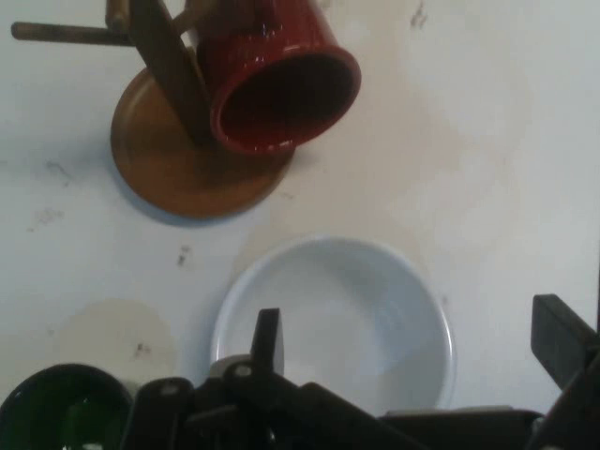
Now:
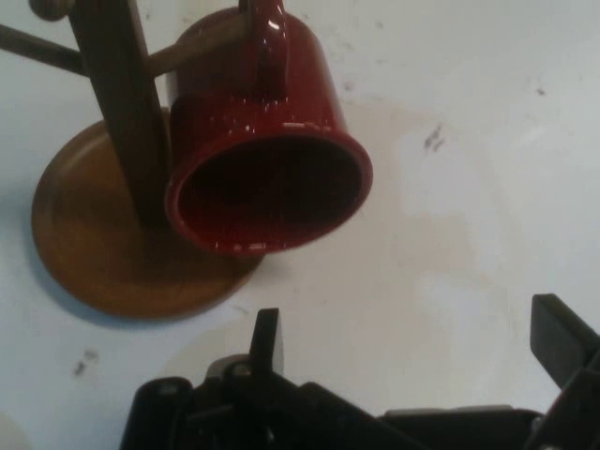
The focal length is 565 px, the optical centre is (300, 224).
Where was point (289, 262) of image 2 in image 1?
[315, 150]
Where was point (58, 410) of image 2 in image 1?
[174, 290]
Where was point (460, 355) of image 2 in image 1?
[464, 193]
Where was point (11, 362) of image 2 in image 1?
[131, 265]
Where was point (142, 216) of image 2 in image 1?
[194, 139]
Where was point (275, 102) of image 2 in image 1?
[272, 33]
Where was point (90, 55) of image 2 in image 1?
[133, 31]
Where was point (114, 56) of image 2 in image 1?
[149, 27]
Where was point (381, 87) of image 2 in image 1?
out of view
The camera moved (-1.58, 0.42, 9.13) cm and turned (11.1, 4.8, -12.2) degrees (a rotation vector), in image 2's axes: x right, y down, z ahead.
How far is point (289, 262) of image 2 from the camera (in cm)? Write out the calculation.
Same point in image 1: (315, 150)
Lens distortion: small
With the camera's turn undone = (315, 150) rotated by (-11.1, -4.8, 12.2) degrees = (272, 259)
Shift in x = 272 - 289 = -17 px
Pixels from centre = 272 - 300 = -28 px
Depth = (focal length * move right - pixels from centre * move ahead) / shift = (565 * (-1.58) - (-28) * 9.13) / (-17) = (-892.7 - (-255.64)) / (-17) = -637.06 / (-17) = 37.5 cm
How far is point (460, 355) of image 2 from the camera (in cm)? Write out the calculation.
Same point in image 1: (464, 193)
Lens distortion: small
With the camera's turn undone = (464, 193) rotated by (-11.1, -4.8, 12.2) degrees = (407, 332)
Shift in x = 407 - 460 = -53 px
Pixels from centre = 407 - 300 = 107 px
Depth = (focal length * move right - pixels from centre * move ahead) / shift = (565 * (-1.58) - 107 * 9.13) / (-53) = (-892.7 - 976.91) / (-53) = -1869.61 / (-53) = 35.3 cm
